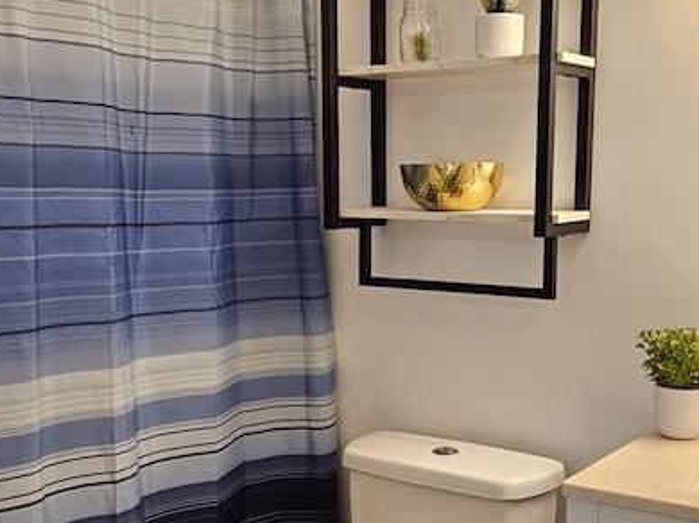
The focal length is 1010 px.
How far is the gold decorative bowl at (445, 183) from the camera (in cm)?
211.5
